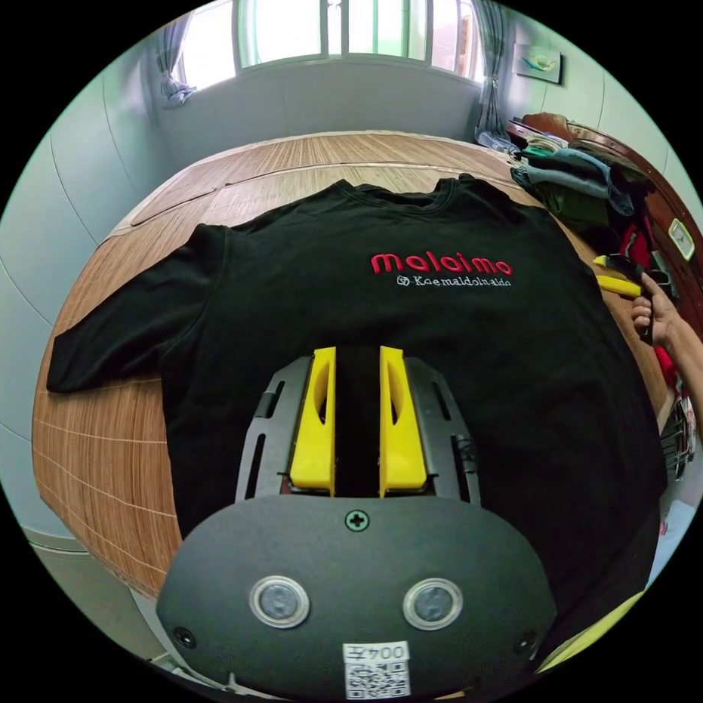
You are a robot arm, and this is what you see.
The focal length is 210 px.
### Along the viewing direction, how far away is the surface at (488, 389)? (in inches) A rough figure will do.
8

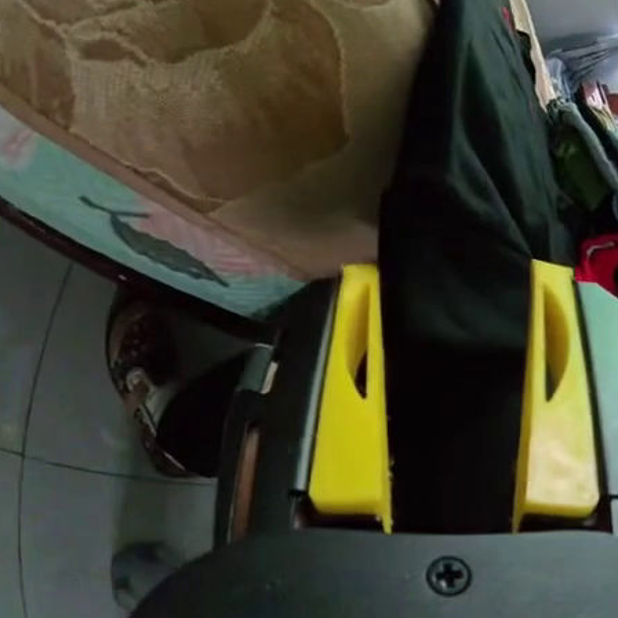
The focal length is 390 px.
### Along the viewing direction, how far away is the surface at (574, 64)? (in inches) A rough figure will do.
90

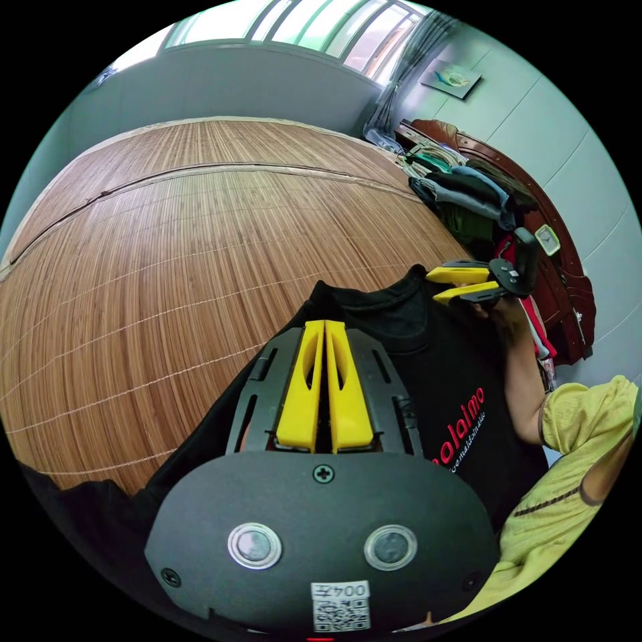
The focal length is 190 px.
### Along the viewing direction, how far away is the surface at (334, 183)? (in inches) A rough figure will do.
18

